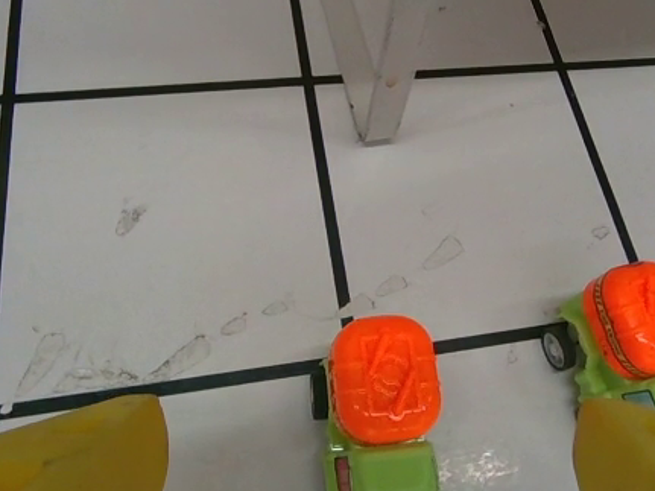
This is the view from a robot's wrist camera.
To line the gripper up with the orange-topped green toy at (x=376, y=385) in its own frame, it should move 0.1 in to the right and 1.0 in down.
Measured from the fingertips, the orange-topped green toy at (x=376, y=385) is 1.8 in away.
